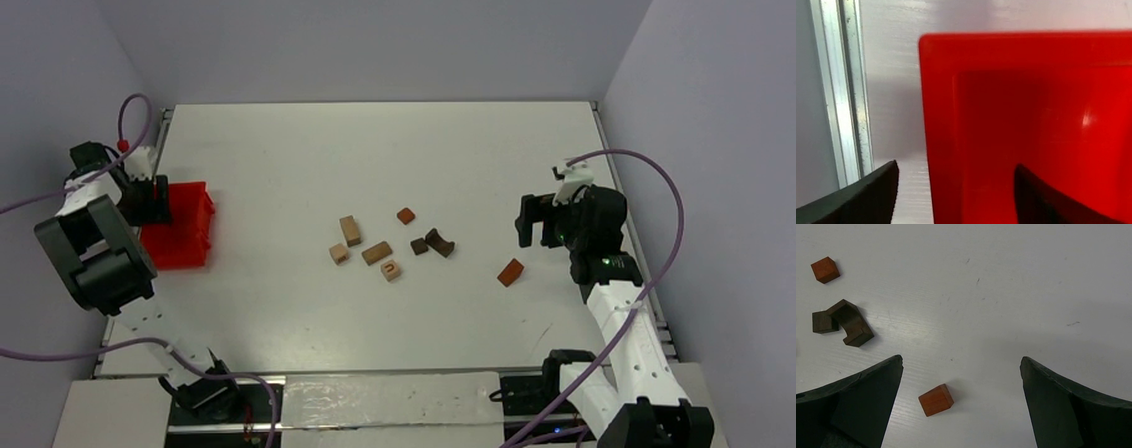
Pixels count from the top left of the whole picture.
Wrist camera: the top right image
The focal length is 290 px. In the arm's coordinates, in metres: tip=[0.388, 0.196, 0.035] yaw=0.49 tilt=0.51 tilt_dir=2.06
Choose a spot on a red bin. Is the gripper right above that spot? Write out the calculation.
Red bin: pixel (1041, 50)
Spot straight below the gripper: (954, 168)
Gap right in the picture ≈ 0.028 m
Gap up in the picture ≈ 0.063 m
Picture right, in the arm's axes = (cos(yaw), sin(yaw)) = (cos(0.49), sin(0.49)) = (0.882, 0.471)
Picture up, in the arm's axes = (-sin(yaw), cos(yaw)) = (-0.471, 0.882)
Move = gap right × picture right + gap up × picture up = 0.028 × (0.882, 0.471) + 0.063 × (-0.471, 0.882) = (-0.005, 0.069) m
Goal = tip + move = (0.388, 0.196) + (-0.005, 0.069) = (0.383, 0.265) m
Length of the move = √((-0.005)² + 0.069²) = 0.069 m
Lined up (within 0.02 m)? 0.069 ≥ 0.02, so no
